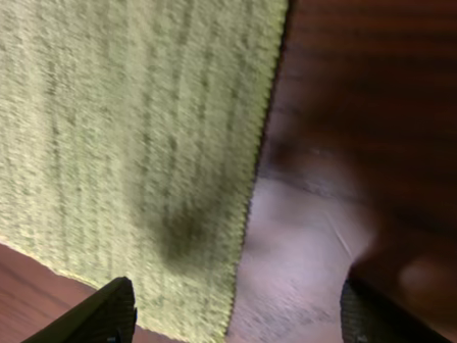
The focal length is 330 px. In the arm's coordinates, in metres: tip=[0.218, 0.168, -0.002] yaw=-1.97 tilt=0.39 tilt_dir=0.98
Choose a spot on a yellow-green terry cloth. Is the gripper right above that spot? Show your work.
Yellow-green terry cloth: at (89, 101)
Spot straight below the gripper: (250, 276)
Gap right in the picture ≈ -0.057 m
Gap up in the picture ≈ 0.053 m
Picture right, in the arm's axes = (cos(yaw), sin(yaw)) = (cos(-1.97), sin(-1.97)) = (-0.389, -0.921)
Picture up, in the arm's axes = (-sin(yaw), cos(yaw)) = (0.921, -0.389)
Move = gap right * picture right + gap up * picture up = -0.057 * (-0.389, -0.921) + 0.053 * (0.921, -0.389) = (0.071, 0.032) m
New position = tip + move = (0.218, 0.168) + (0.071, 0.032) = (0.289, 0.200) m
Distance to move = sqrt(0.071^2 + 0.032^2) = 0.078 m
Lined up (within 0.02 m)? 0.078 >= 0.02, so no
